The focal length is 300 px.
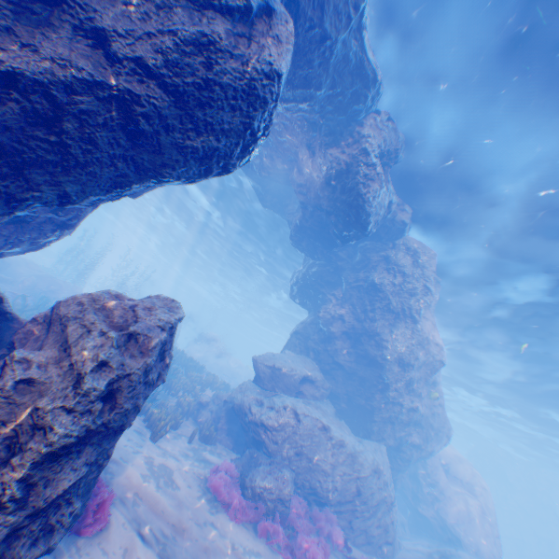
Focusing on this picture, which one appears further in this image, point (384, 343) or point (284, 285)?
point (284, 285)

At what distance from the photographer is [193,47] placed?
4.19m

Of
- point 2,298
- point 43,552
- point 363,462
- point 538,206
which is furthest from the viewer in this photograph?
point 363,462

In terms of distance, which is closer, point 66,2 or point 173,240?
point 66,2

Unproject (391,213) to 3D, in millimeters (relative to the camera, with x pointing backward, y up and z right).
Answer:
(-12381, 2731, 4589)

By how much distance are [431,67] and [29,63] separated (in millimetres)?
9416

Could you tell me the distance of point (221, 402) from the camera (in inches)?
554

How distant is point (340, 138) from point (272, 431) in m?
10.6

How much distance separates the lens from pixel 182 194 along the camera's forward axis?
24.9m

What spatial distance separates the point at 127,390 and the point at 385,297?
11.8m

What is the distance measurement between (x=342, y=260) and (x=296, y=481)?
374 inches

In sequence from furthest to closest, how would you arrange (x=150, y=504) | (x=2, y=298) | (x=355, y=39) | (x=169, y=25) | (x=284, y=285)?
(x=284, y=285)
(x=355, y=39)
(x=150, y=504)
(x=2, y=298)
(x=169, y=25)

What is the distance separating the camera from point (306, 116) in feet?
30.9

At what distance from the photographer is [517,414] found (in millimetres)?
27328

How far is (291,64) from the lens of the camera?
24.7 feet

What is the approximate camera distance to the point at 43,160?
4044mm

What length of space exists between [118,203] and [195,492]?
38.5 m

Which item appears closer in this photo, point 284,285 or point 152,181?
point 152,181

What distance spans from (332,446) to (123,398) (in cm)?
948

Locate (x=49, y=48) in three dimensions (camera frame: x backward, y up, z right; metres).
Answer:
(-3.59, 2.85, -2.83)

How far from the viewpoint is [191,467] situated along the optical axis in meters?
9.58

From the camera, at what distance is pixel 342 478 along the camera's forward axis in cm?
1121

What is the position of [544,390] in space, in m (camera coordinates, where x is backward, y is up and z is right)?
(-20.92, -7.56, 18.06)
